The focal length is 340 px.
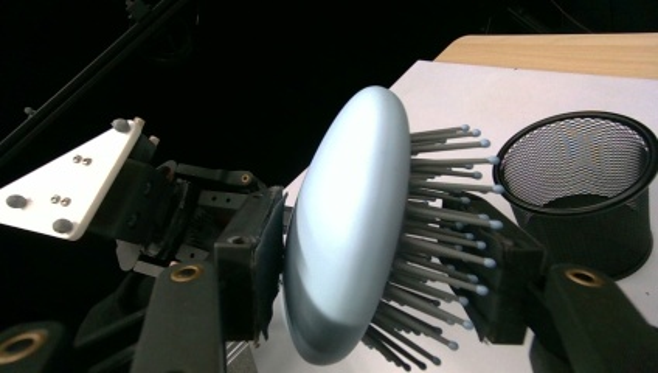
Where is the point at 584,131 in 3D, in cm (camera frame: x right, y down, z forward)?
(18.3, -3.9, 24.0)

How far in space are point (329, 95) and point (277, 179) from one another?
352 millimetres

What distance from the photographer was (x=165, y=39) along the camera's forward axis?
0.923 m

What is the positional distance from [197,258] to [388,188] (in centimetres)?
16.2

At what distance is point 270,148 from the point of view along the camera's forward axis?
3.831 ft

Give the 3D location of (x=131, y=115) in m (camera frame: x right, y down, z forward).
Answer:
(-0.556, -0.199, 0.945)

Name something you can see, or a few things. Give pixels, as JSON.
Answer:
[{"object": "grey bristles", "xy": [443, 226]}]

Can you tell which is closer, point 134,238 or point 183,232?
point 134,238

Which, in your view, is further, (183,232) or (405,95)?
(405,95)

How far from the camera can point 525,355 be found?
250mm

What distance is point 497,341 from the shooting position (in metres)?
0.077

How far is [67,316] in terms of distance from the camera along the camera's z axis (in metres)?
1.024

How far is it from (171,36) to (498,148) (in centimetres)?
90.8

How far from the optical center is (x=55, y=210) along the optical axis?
0.152 m

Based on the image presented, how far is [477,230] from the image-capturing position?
82 mm

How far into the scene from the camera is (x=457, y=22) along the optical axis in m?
1.320

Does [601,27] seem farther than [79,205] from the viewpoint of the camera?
Yes

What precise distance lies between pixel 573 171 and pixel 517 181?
0.054 m
